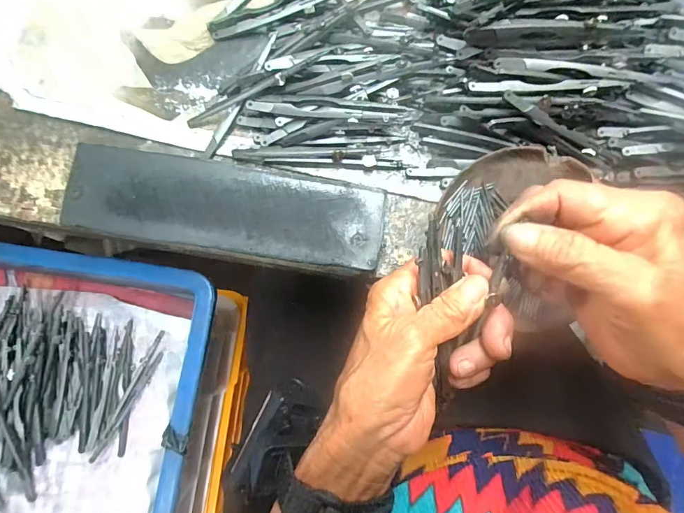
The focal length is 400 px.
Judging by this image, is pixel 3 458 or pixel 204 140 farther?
pixel 3 458

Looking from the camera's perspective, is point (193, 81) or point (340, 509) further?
point (193, 81)

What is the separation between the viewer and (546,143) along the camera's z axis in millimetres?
275

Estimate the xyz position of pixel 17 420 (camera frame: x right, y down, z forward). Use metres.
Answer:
(-0.271, 0.137, 0.315)

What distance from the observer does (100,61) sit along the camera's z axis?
0.282m

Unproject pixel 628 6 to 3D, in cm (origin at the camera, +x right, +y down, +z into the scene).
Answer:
(17.8, -15.7, 26.0)

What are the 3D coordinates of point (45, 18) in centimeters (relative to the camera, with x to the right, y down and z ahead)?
(-22.5, -18.0, 28.6)

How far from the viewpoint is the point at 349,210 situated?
26.8cm

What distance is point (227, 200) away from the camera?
0.264m

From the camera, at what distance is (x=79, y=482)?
0.331 metres

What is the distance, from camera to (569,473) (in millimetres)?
251

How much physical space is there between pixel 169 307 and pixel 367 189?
216 mm

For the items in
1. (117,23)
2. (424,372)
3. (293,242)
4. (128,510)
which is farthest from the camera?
(128,510)

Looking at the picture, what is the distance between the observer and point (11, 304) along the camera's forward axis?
1.127ft

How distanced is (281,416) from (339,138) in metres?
0.186

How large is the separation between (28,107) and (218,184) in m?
0.152

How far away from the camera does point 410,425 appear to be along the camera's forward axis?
7.63 inches

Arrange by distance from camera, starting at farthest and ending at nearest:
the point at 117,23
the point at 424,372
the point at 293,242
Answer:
the point at 117,23 → the point at 293,242 → the point at 424,372

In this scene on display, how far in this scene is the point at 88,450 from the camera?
0.331m

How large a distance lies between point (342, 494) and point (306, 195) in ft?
0.576

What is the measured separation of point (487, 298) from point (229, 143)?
200 millimetres

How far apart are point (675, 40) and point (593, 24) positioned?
5.1 centimetres

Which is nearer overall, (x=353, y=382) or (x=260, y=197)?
(x=353, y=382)
